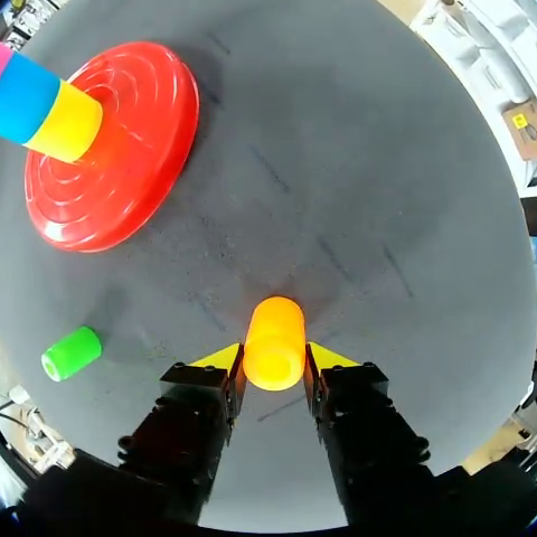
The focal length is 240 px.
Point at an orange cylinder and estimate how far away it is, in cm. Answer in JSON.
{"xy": [275, 346], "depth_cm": 9.1}
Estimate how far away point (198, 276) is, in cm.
13.9
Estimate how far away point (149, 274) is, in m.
0.14
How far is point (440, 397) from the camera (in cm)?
15.5
